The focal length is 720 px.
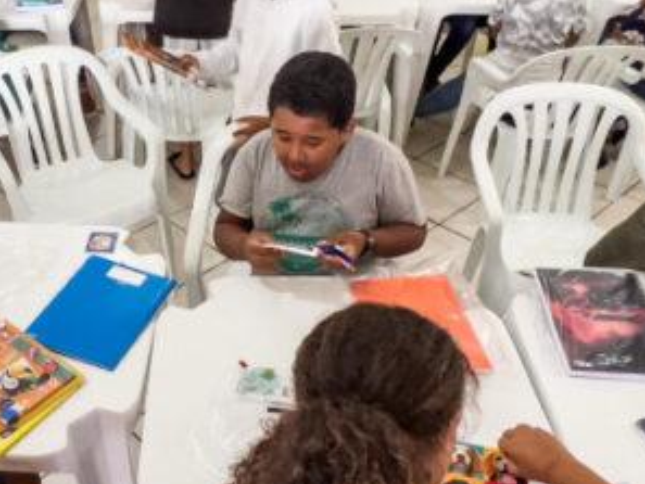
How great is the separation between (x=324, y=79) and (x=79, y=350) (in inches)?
34.0

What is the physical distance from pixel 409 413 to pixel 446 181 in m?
2.83

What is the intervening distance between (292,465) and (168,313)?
2.49 feet

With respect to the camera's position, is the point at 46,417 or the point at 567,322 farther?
the point at 567,322

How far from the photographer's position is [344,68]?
182 cm

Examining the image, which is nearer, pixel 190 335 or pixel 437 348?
pixel 437 348

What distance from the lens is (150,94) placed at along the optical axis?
2.90 meters

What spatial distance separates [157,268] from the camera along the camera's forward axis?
1649 millimetres

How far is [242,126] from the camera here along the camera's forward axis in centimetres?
222

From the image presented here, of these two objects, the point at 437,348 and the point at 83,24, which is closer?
the point at 437,348

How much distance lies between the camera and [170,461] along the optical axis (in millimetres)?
1198

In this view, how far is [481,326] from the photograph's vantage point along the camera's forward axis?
156 centimetres

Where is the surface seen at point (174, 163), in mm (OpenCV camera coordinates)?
(-778, -392, 3620)

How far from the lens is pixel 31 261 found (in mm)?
1596

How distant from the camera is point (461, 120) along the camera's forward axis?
11.6 feet

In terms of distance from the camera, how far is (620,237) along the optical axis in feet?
6.20

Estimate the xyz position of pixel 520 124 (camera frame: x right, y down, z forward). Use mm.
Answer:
(584, -353, 2401)

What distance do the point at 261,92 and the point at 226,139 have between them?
621 mm

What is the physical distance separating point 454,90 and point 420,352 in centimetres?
358

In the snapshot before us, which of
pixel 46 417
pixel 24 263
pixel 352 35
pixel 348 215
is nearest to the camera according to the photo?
pixel 46 417

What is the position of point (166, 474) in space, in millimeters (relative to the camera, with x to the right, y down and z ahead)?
(-273, 400, 1174)

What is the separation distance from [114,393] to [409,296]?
2.20ft

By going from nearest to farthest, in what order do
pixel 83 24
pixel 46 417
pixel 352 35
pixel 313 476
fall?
pixel 313 476
pixel 46 417
pixel 352 35
pixel 83 24
